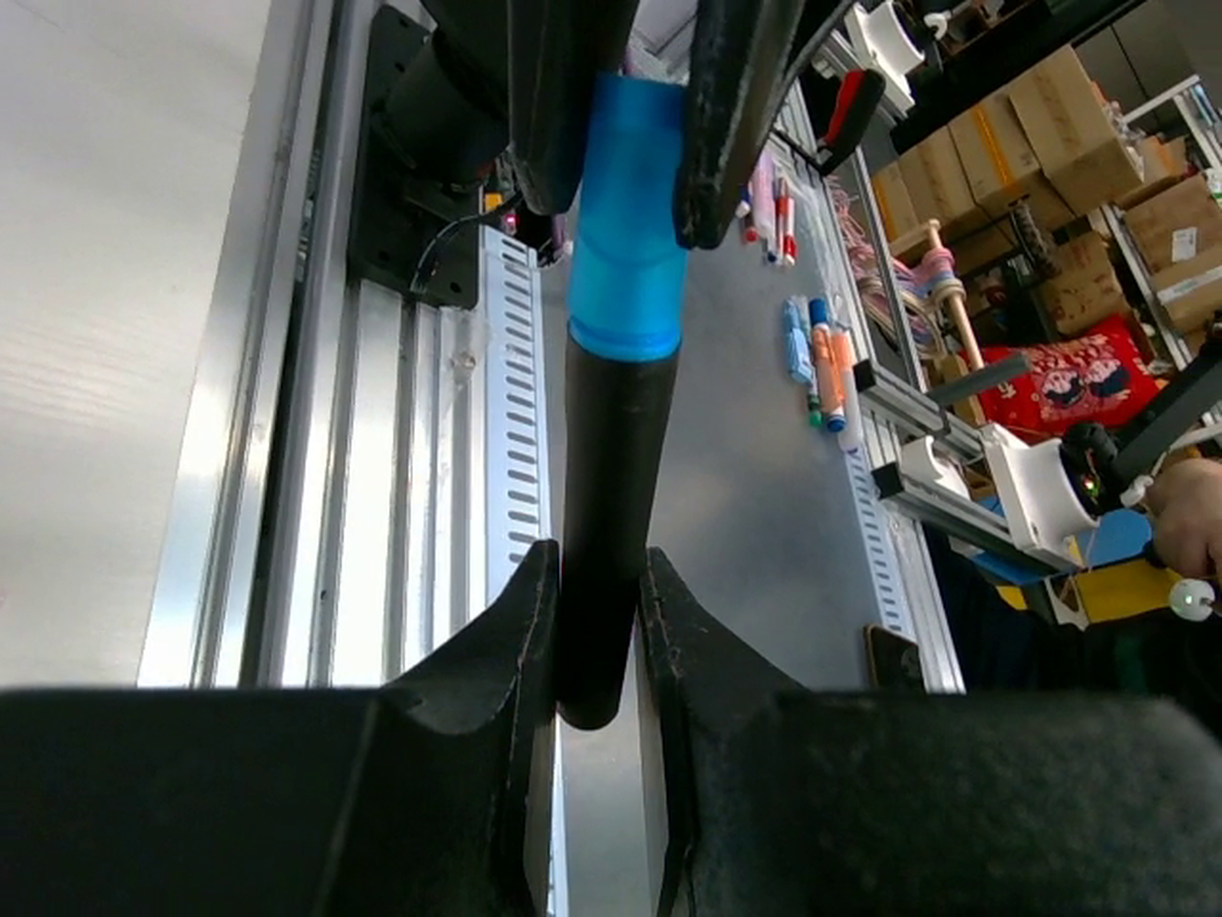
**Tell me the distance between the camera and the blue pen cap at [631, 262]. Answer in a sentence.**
The camera sees the blue pen cap at [631, 262] at a depth of 3.6 in.

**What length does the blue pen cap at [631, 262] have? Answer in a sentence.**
The true length of the blue pen cap at [631, 262], not its pixel size, is 1.3 in.

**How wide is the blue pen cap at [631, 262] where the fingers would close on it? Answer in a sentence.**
The blue pen cap at [631, 262] is roughly 0.5 in across.

